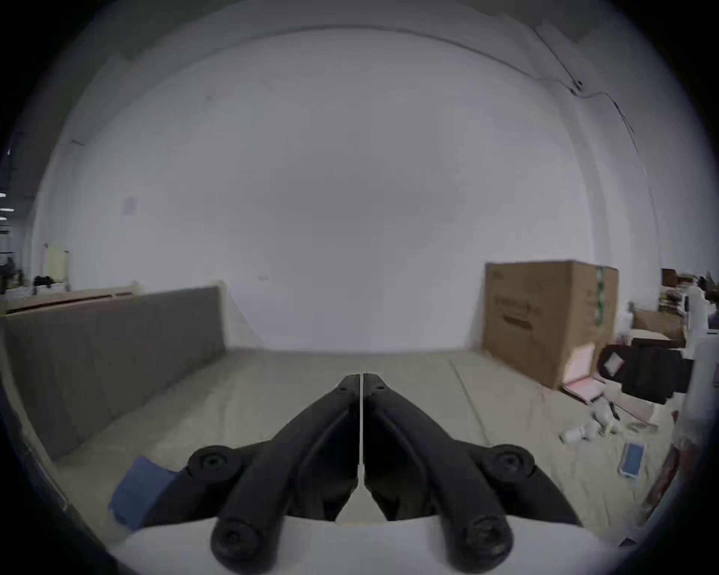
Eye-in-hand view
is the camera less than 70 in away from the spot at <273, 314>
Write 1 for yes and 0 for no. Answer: 1
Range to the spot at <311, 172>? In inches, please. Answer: Around 40.7 in
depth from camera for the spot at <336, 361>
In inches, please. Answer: Around 38.3 in
